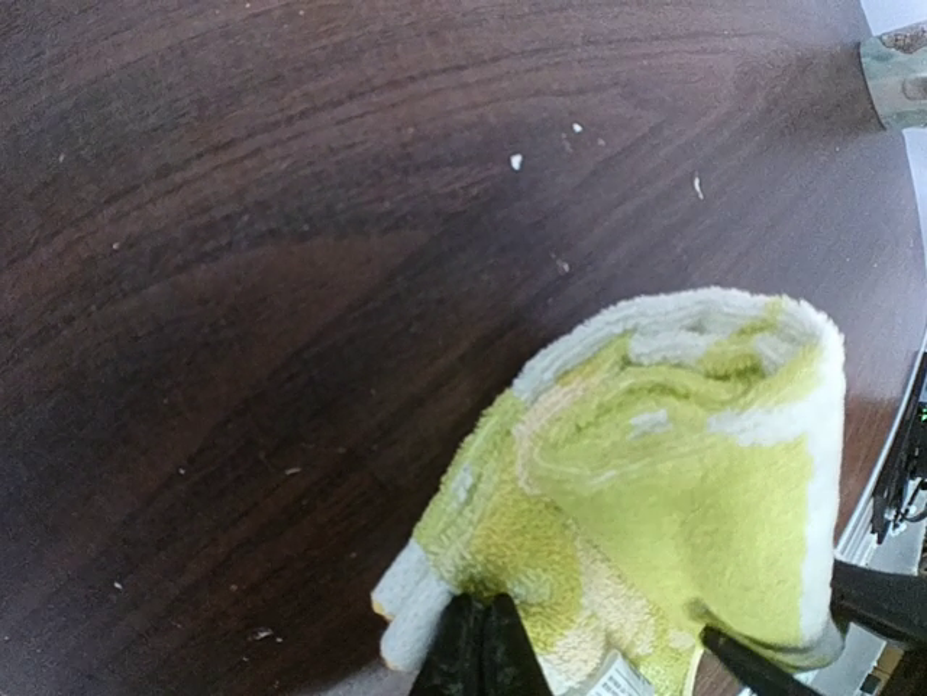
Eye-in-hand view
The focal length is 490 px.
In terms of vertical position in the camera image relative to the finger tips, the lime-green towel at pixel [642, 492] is further up.
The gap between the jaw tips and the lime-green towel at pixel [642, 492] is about 4.4 centimeters.
